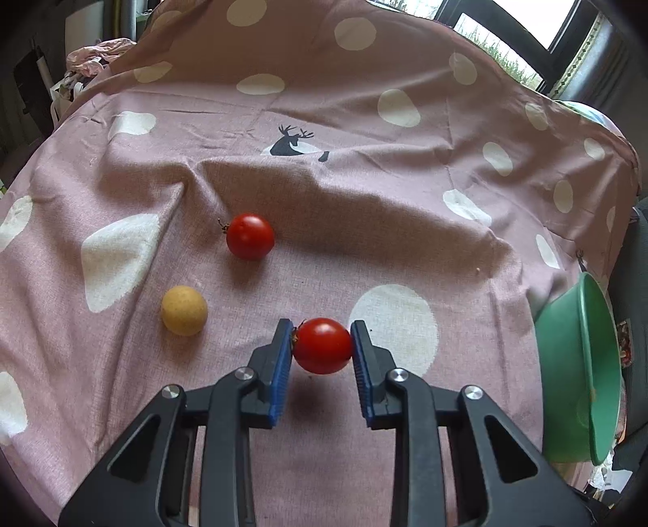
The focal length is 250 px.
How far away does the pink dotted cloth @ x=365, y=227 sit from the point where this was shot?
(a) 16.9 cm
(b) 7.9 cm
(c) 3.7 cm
a
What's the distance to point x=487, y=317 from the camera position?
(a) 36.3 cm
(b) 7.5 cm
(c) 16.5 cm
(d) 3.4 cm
c
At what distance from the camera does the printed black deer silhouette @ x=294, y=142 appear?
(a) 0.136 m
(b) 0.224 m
b
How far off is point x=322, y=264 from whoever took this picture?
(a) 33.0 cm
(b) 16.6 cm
b
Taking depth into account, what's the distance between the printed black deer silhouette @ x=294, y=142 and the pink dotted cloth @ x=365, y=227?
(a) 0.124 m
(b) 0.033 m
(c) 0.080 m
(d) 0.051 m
a
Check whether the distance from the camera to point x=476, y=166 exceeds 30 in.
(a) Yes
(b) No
b
